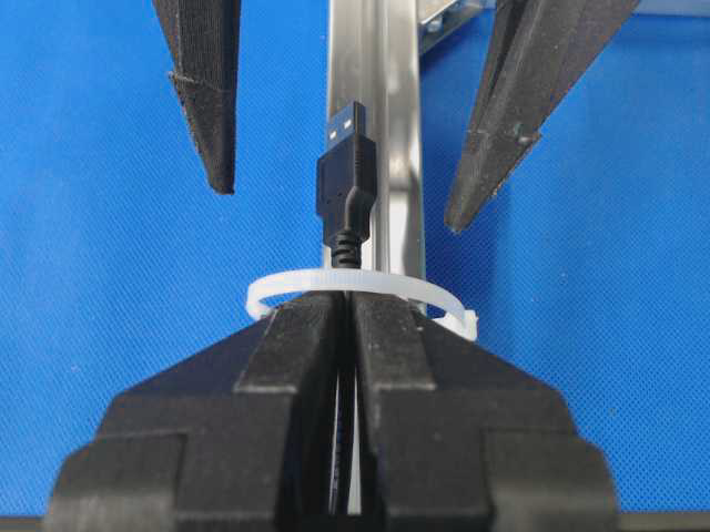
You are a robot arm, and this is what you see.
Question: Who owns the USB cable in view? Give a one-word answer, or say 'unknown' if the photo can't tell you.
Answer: Unknown

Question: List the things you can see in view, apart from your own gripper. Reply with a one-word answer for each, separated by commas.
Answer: connector, cable, tie, rail, surface

Question: how far behind the plug located at [345, 183], depth-wise, is point [577, 163], in cm?
Answer: 10.0

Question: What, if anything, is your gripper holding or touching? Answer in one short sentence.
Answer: My gripper is holding a black USB cable between its dark fingers.

